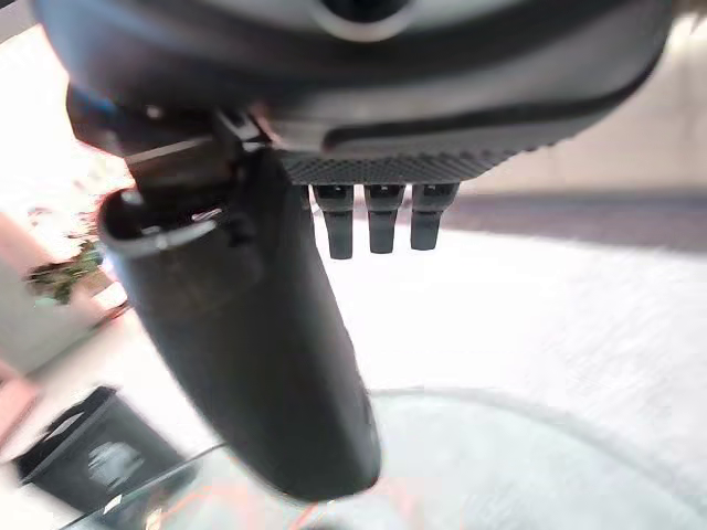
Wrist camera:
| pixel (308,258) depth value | 7.7 cm |
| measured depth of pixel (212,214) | 5.7 cm |
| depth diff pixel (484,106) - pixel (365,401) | -5.8 cm |
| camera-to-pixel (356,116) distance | 5.1 cm |
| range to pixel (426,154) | 6.1 cm |
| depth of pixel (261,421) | 8.1 cm |
